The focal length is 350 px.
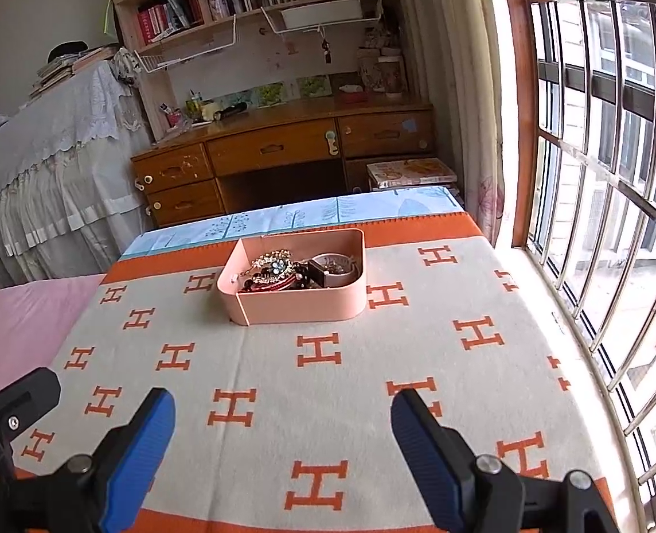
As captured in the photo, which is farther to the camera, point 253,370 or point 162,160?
point 162,160

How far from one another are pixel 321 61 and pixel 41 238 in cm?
160.7

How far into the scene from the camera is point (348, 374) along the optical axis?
33.0 centimetres

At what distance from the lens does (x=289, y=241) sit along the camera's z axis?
0.49 metres

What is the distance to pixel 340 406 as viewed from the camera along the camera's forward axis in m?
0.30

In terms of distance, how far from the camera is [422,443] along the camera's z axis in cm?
8.8

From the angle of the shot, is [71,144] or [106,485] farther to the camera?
[71,144]

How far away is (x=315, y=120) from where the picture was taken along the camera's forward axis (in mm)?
1153

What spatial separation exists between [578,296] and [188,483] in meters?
0.97

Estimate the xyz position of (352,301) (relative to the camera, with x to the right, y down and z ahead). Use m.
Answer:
(0.028, 0.038, 0.383)

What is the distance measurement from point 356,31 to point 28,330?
5.685ft

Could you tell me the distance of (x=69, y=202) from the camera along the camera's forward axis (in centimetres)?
121.8

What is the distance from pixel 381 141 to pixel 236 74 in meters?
0.87

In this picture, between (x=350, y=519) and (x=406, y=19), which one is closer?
(x=350, y=519)

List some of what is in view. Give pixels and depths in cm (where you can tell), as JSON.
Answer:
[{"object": "barred window", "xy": [627, 246]}, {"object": "pink box", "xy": [311, 309], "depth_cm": 38.8}, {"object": "small white cup", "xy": [337, 270], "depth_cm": 45.4}]

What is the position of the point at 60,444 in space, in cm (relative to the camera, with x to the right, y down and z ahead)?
(-30.2, 20.1, 27.5)

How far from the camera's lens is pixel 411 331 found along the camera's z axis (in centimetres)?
36.4

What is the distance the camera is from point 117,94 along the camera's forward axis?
1.21 meters
